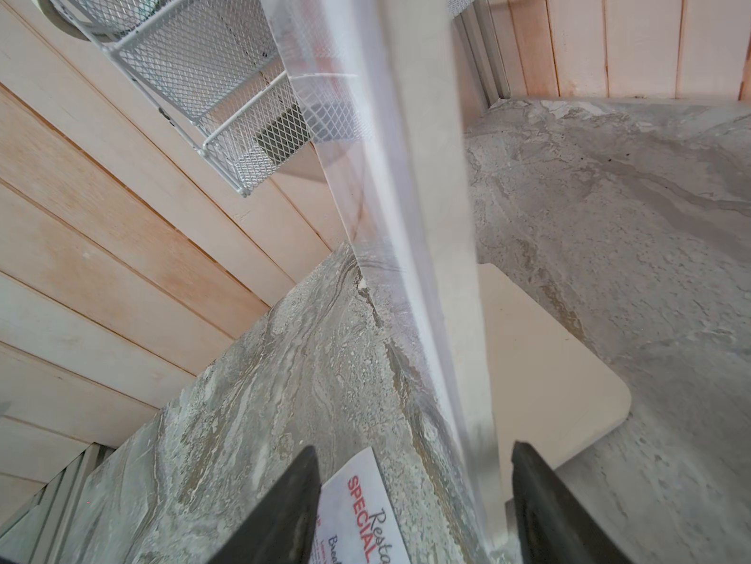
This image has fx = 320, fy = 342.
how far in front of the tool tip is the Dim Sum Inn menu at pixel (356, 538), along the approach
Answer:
1.8 inches
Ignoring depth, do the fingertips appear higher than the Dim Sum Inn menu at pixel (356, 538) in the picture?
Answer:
Yes
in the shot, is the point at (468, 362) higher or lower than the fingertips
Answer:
Higher
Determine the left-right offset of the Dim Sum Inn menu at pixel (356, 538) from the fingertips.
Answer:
1.5 inches to the left
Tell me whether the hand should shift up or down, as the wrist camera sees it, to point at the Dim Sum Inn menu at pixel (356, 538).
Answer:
Down
